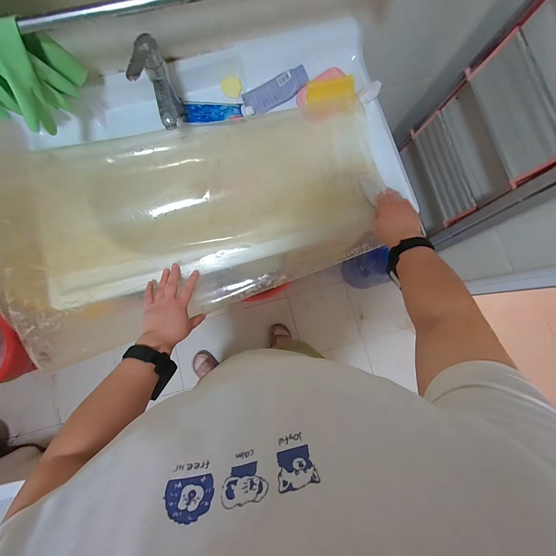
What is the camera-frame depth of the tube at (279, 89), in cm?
60.1
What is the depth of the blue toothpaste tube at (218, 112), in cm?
59.7
